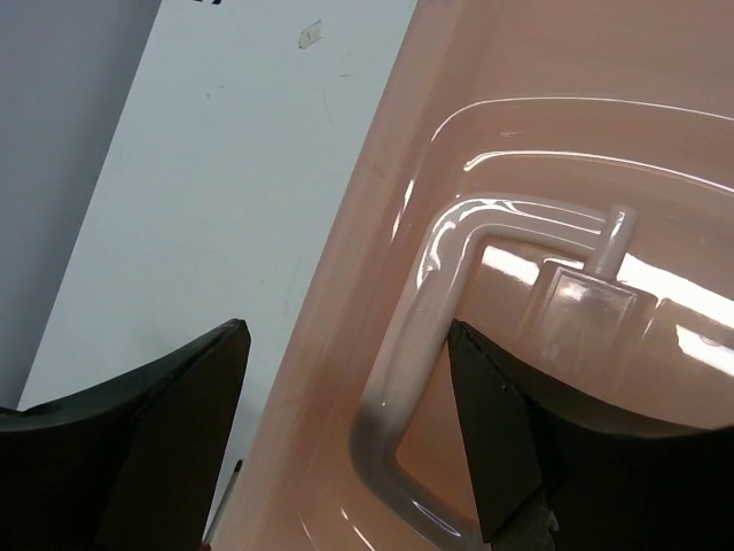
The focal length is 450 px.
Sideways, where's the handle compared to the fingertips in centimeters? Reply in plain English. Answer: Laterally, the handle lies away from the gripper tips by 0.9 centimetres to the right.
